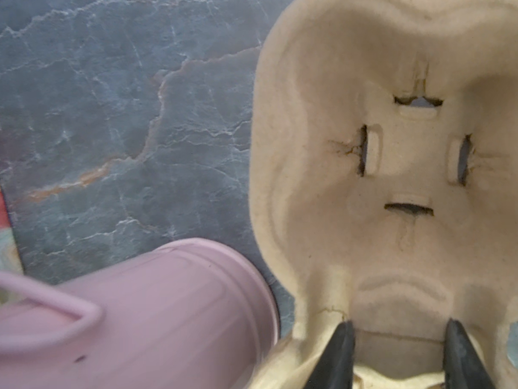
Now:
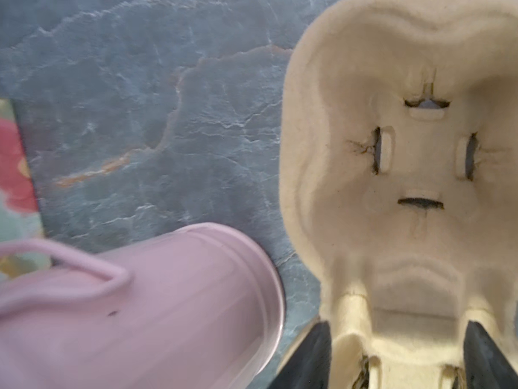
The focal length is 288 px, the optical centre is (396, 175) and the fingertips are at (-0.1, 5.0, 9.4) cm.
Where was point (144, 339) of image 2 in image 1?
[118, 386]
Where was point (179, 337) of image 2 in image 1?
[159, 378]
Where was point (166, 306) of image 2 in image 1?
[143, 344]
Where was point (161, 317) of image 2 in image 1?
[138, 358]
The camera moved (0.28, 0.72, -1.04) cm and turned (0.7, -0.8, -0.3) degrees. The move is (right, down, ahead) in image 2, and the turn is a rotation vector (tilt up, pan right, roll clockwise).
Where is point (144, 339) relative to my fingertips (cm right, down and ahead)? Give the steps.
In image 1: (118, 386)
Lens distortion: small
Corrected for the turn = (118, 386) rotated by (-0.7, 0.8, 0.3) degrees = (122, 387)
Shift in y = 387 - 339 = 48 px
Pixels from centre = 387 - 175 = 212 px
Depth = (focal length * move down - pixels from centre * move ahead) / shift = (288 * 0.72 - 212 * (-1.04)) / 48 = (207.36 - (-220.48)) / 48 = 427.84 / 48 = 8.9 cm
Right of the camera ~ -7.8 cm
Down from the camera ~ 4.8 cm
From the fingertips = (right, down, depth) - fingertips = (-7.8, 4.8, 8.9) - (-0.1, 5.0, 9.4) = (-7.7, -0.2, -0.5) cm
Between the fingers? no
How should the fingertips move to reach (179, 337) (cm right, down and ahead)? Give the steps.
In image 1: (159, 378)
Lens distortion: small
Corrected for the turn = (159, 378) rotated by (-0.7, 0.8, 0.3) degrees = (163, 380)
Shift in y = 380 - 337 = 43 px
Pixels from centre = 380 - 175 = 205 px
Depth = (focal length * move down - pixels from centre * move ahead) / shift = (288 * 0.72 - 205 * (-1.04)) / 43 = (207.36 - (-213.2)) / 43 = 420.56 / 43 = 9.8 cm
Right of the camera ~ -7.4 cm
Down from the camera ~ 5.2 cm
From the fingertips = (right, down, depth) - fingertips = (-7.4, 5.2, 9.8) - (-0.1, 5.0, 9.4) = (-7.3, 0.2, 0.4) cm
Between the fingers? no
